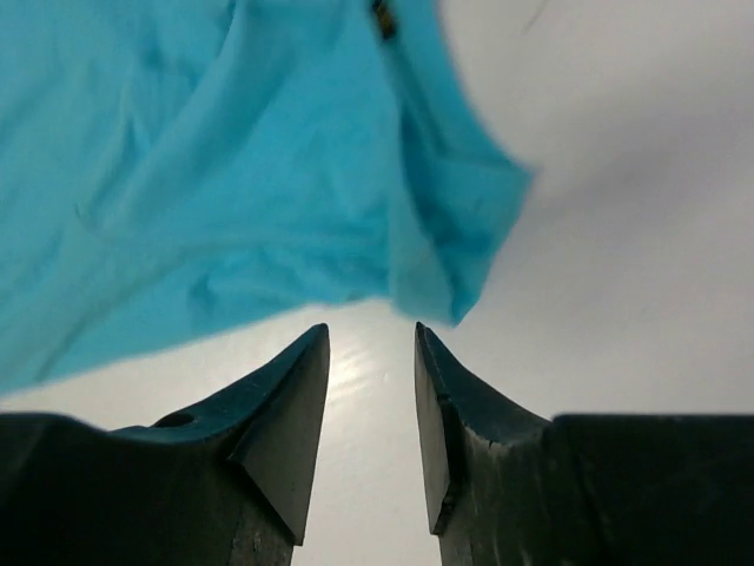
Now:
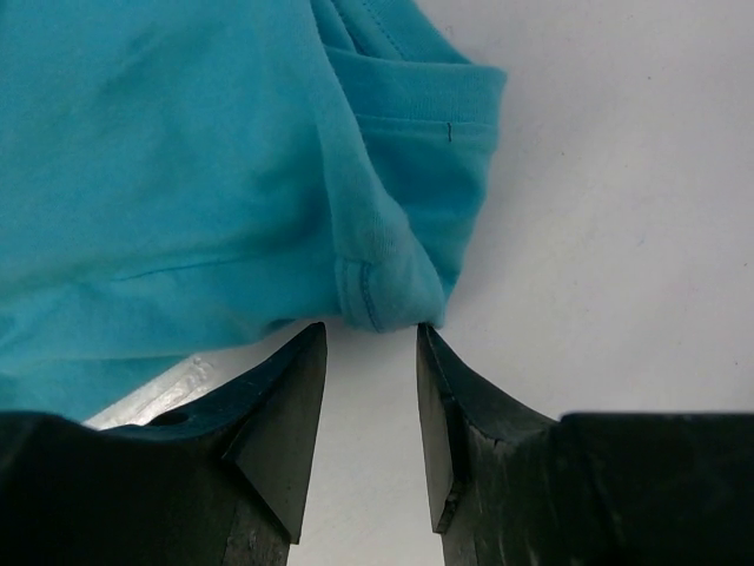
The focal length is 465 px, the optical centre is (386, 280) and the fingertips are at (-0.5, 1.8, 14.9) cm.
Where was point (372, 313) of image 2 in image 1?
[411, 307]
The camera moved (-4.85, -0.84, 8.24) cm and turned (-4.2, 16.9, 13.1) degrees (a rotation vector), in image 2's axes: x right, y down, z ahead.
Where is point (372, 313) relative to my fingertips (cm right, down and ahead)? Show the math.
Same point in image 1: (411, 307)
Lens distortion: small
Without the rotation = (411, 307) rotated by (4.2, -16.9, -13.1) degrees = (275, 283)
Parallax in x = 275 − 372 = -97 px
Pixels from centre = 275 − 386 = -111 px
Depth = (focal length × move right − pixels from centre × move ahead) / parallax = (465 × (-4.85) − (-111) × 8.24) / (-97) = (-2255.25 − (-914.64)) / (-97) = -1340.61 / (-97) = 13.8 cm
Right of the camera = (x − centre x) × depth / focal length = (372 − 386) × 13.8 / 465 = -0.4 cm
Down from the camera = (y − centre y) × depth / focal length = (313 − 280) × 13.8 / 465 = 1.0 cm
From the fingertips = (right, down, depth) − fingertips = (-0.4, 1.0, 13.8) − (-0.5, 1.8, 14.9) = (0.1, -0.8, -1.1) cm
If I closed now, would that point be between the fingertips? maybe
